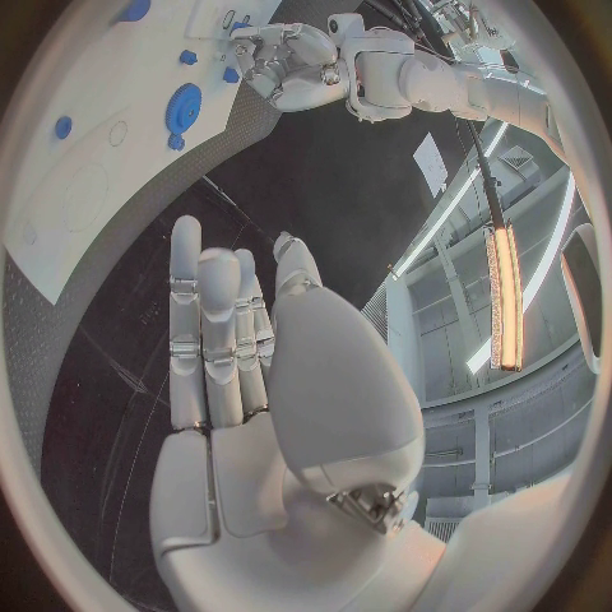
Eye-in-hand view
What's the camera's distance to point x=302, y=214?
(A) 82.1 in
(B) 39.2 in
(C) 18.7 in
B
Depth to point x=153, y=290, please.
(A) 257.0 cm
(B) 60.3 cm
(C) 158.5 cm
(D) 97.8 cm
B
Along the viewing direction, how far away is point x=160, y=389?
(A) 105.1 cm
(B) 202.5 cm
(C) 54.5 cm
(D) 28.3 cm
C
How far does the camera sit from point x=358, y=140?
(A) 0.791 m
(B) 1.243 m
A
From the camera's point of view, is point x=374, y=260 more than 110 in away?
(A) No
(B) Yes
A
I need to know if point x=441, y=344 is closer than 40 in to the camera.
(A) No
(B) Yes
A
